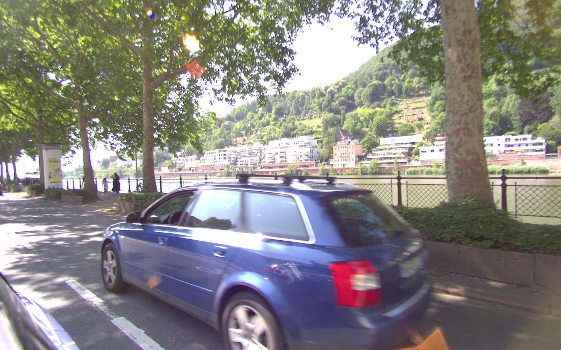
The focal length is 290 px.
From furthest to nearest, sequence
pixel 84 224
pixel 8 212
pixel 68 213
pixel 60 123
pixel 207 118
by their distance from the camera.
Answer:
1. pixel 60 123
2. pixel 207 118
3. pixel 8 212
4. pixel 68 213
5. pixel 84 224

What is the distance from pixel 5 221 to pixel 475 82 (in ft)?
45.4

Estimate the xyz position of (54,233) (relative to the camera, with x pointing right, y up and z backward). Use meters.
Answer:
(-5.89, -1.54, -7.75)

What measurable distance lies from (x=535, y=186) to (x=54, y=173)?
2974 cm

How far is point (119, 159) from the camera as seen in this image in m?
28.3

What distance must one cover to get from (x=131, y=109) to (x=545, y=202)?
77.2ft

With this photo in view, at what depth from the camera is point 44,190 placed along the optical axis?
2223 centimetres

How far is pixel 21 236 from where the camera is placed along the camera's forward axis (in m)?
7.22

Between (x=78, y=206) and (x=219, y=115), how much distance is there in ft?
39.1

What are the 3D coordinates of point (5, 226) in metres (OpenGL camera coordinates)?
(-8.25, -1.55, -8.87)

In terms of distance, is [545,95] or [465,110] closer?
[465,110]

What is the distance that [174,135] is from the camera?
1888 cm

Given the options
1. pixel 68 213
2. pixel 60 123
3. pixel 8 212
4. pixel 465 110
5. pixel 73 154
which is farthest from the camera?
pixel 73 154

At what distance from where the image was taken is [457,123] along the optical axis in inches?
189

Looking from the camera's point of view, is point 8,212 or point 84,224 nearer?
point 84,224

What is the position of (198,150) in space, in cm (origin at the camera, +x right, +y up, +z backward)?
(-649, 192, -2446)

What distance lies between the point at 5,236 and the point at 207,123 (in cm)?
1742

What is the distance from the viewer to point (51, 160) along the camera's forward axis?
23.9 m

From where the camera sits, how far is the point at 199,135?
25.7 m

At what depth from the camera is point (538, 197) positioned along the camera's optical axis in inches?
263

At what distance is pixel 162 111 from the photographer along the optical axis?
2115 centimetres

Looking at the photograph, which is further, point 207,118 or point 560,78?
point 207,118

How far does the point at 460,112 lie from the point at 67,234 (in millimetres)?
9312
